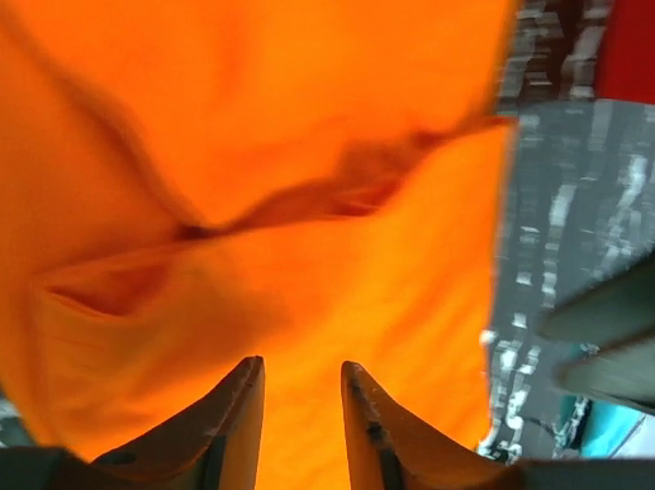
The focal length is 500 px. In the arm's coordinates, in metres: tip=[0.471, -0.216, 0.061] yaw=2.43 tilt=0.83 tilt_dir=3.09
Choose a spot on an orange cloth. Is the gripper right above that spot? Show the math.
Orange cloth: pixel (76, 132)
Going straight down, the gripper lands at: (248, 340)
Offset right in the image ≈ -0.043 m
Offset up in the image ≈ 0.068 m
Image right, in the arm's axes = (cos(yaw), sin(yaw)) = (cos(2.43), sin(2.43)) = (-0.757, 0.653)
Image up, in the arm's axes = (-sin(yaw), cos(yaw)) = (-0.653, -0.757)
Move = offset right × image right + offset up × image up = -0.043 × (-0.757, 0.653) + 0.068 × (-0.653, -0.757) = (-0.012, -0.080) m
Target = tip + move = (0.471, -0.216) + (-0.012, -0.080) = (0.459, -0.296) m
Length of the move = √((-0.012)² + (-0.080)²) = 0.081 m
Lined up (within 0.02 m)? 0.081 ≥ 0.02, so no
